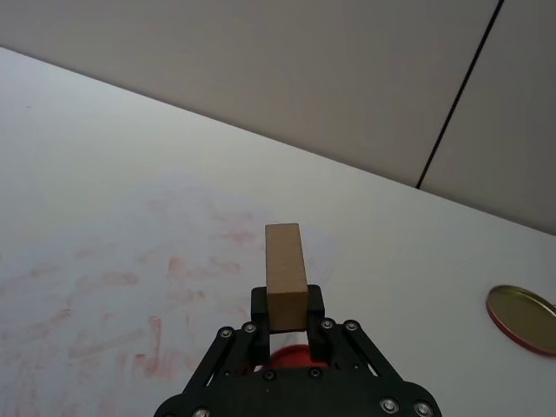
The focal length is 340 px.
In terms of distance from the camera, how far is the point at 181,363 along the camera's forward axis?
22.9 cm

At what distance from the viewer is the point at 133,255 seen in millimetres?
292

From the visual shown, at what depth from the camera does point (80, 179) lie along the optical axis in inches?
14.03

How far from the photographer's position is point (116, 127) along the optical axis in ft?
1.50

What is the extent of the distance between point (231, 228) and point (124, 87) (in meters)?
0.42

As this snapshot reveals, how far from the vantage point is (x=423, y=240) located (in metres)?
0.38

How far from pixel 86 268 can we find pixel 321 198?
0.25 meters

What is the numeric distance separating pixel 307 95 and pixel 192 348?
0.37 m

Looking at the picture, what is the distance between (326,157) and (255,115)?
0.414 ft

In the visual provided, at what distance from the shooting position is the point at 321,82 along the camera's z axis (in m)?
0.47

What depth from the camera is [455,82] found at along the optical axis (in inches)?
15.92

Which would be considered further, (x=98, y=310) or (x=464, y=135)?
(x=464, y=135)

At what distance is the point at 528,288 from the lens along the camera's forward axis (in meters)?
0.34

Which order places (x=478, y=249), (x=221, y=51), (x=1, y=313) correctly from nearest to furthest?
(x=1, y=313)
(x=478, y=249)
(x=221, y=51)

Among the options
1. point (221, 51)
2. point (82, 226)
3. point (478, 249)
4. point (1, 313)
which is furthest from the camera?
point (221, 51)

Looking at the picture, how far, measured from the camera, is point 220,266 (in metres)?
0.30

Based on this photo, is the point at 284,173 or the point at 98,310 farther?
the point at 284,173

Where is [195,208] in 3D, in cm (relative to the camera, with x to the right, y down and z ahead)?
(-8.7, 0.0, 35.3)

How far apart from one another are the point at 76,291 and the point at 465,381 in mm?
302

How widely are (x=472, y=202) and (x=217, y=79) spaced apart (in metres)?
0.41

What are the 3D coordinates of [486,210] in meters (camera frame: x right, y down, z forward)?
(0.274, 0.003, 0.448)

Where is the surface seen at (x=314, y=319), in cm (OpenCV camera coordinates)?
(1.5, 5.0, 15.3)

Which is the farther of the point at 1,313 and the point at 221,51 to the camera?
the point at 221,51
